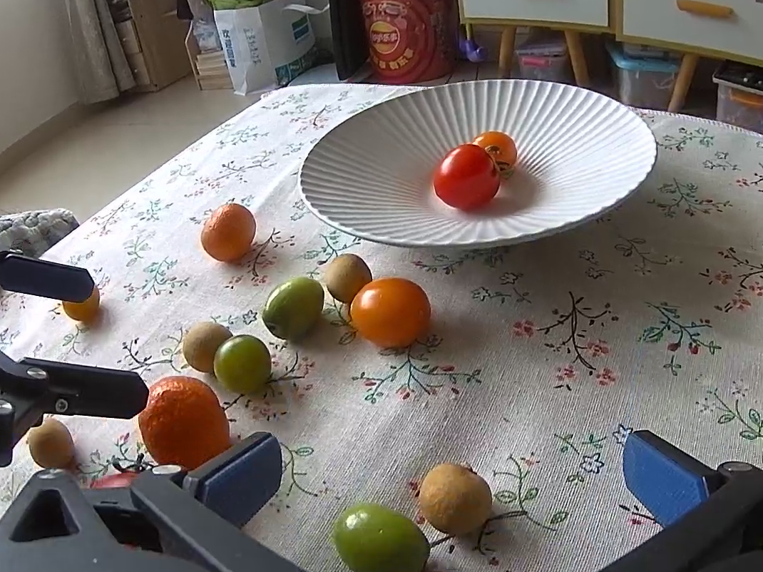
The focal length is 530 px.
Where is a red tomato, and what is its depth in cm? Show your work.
Pixel: (466, 180)
Edge pixels: (444, 202), (490, 156)
Span in pixels = √((490 - 444)² + (202 - 156)²) = 65 px
Actual span ≈ 3.7 cm
Distance = focal length · actual span / span in pixels = 530 · 3.7 / 65 = 30.2 cm
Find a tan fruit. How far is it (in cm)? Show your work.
Pixel: (454, 499)
Edge pixels: (425, 475), (483, 524)
Span in pixels = √((483 - 425)² + (524 - 475)²) = 76 px
Actual span ≈ 2.6 cm
Distance = focal length · actual span / span in pixels = 530 · 2.6 / 76 = 18.1 cm
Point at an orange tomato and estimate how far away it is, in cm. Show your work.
Pixel: (391, 312)
Edge pixels: (358, 293), (426, 331)
Span in pixels = √((426 - 358)² + (331 - 293)²) = 78 px
Actual span ≈ 3.5 cm
Distance = focal length · actual span / span in pixels = 530 · 3.5 / 78 = 23.8 cm
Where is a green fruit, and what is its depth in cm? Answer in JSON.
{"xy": [379, 540], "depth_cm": 15.6}
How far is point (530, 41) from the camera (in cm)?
119.6
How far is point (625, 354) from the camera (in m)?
0.230
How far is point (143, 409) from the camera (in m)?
0.184
